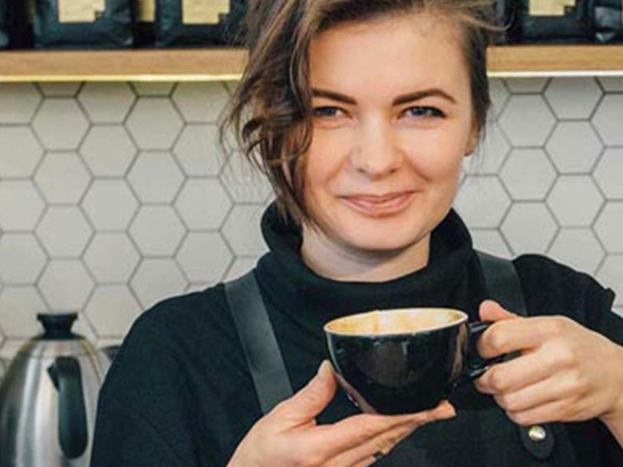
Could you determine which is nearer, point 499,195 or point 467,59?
point 467,59

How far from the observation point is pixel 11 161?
292cm

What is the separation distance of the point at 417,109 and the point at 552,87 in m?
1.38

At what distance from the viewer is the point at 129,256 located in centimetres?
291

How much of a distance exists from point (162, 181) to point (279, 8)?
1.39 meters

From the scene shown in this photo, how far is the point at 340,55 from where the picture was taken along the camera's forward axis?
4.86 feet

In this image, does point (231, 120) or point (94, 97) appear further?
point (94, 97)

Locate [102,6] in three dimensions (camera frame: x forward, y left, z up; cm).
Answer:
(263, 31, 33)

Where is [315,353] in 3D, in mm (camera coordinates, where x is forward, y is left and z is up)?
(1595, -4, -108)

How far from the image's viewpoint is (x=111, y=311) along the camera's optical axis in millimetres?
2913

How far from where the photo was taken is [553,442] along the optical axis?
158 cm

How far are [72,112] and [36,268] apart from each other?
263 millimetres

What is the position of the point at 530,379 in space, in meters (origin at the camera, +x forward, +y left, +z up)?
(1.35, -0.17, -0.11)

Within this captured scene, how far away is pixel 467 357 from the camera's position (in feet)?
4.41

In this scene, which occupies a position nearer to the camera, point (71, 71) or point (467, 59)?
point (467, 59)

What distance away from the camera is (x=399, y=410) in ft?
4.36

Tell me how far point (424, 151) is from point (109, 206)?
58.6 inches

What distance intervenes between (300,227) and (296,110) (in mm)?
196

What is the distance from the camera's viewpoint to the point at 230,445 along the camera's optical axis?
1.56 meters

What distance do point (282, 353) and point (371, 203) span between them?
7.5 inches

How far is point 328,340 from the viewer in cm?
134
